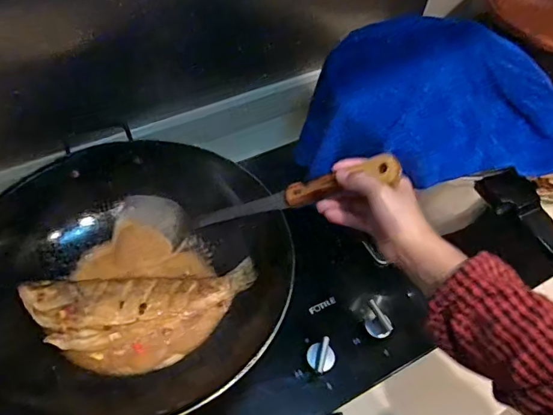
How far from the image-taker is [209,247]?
604 millimetres

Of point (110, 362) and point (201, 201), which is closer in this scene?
point (110, 362)

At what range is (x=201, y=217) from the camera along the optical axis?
61.4 cm

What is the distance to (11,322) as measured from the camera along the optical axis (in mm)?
503

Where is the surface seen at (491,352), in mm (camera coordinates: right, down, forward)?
(181, 122, 394)

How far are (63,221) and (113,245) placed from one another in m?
0.066

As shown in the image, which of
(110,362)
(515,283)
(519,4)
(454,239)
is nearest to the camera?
(515,283)

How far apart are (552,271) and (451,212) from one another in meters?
0.128

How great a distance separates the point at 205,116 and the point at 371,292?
40.7 centimetres

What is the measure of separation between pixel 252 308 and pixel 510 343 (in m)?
0.279

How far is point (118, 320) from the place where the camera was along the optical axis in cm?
51.9

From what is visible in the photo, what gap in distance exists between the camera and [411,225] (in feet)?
1.425

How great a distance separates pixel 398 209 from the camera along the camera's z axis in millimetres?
435

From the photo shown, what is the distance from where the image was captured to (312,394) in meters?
0.579

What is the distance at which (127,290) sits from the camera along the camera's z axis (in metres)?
0.541

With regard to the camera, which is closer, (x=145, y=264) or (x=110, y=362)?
(x=110, y=362)

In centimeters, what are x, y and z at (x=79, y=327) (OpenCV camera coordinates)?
(-22.1, 13.5, 52.5)

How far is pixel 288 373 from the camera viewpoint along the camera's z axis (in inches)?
23.13

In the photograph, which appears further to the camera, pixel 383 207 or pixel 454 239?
pixel 454 239

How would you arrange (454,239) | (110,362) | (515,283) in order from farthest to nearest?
(454,239)
(110,362)
(515,283)

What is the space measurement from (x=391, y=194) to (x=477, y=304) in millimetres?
120

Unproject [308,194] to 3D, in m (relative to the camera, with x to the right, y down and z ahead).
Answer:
(0.034, -0.014, 0.494)

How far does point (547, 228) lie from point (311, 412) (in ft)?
1.114
